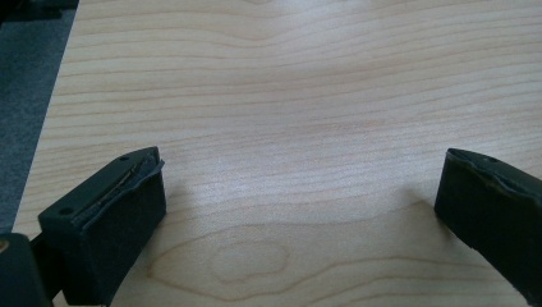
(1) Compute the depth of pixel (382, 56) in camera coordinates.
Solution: 12.8 centimeters from the camera.
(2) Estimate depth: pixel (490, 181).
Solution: 6.7 centimeters or so.
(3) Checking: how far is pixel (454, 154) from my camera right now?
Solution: It's roughly 7.8 centimeters from the lens.
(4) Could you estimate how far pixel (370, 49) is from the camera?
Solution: 13.0 centimeters from the camera.
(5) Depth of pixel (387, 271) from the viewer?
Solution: About 9.1 centimeters from the camera.
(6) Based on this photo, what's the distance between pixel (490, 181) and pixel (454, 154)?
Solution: About 1.3 centimeters, straight-line.
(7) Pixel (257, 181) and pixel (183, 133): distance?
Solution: That's roughly 3.6 centimeters.
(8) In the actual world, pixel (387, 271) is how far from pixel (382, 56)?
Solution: Best guess: 9.3 centimeters.
